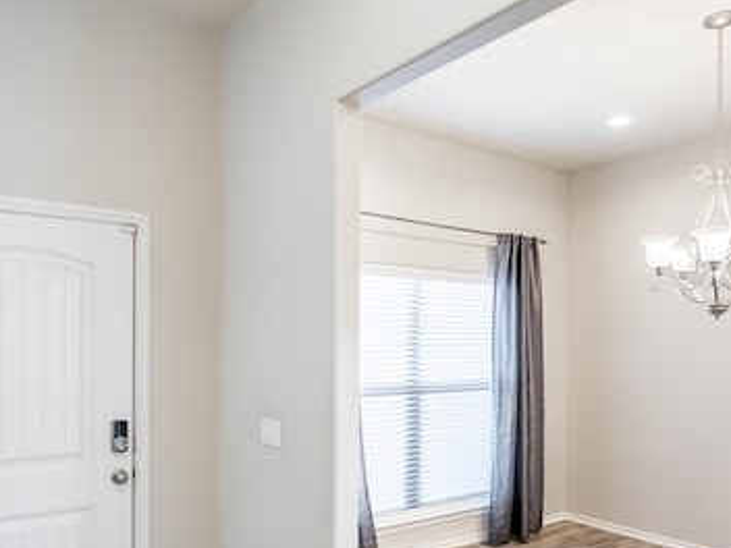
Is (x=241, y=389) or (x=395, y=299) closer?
(x=241, y=389)

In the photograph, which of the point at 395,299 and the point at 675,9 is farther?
the point at 395,299

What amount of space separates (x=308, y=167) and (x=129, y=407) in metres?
1.34

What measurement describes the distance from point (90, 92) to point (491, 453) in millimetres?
3728

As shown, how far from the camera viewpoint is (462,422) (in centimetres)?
464

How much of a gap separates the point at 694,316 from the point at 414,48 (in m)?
3.59

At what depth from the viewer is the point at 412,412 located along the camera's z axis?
171 inches

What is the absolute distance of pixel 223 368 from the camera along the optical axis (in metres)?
2.92

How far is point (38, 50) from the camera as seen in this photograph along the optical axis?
2631 millimetres

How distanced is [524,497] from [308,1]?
3.80 m

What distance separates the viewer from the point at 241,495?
2706mm

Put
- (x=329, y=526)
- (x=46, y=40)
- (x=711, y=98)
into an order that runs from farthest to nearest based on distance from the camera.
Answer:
(x=711, y=98) > (x=46, y=40) > (x=329, y=526)

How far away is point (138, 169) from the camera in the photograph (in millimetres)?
2815

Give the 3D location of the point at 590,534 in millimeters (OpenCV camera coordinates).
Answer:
(1853, 2159, 4832)

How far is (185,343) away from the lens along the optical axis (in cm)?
286

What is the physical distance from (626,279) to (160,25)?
393 centimetres

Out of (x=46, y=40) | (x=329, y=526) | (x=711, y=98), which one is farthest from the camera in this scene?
(x=711, y=98)

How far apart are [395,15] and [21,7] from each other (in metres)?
1.64

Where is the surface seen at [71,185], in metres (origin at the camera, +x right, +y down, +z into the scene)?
(-1.28, -0.37, 2.63)

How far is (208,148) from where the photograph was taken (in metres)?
3.04

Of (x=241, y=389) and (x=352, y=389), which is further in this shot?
(x=241, y=389)

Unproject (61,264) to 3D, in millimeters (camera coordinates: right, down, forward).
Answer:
(-1306, -32, 2563)

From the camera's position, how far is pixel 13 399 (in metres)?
2.40
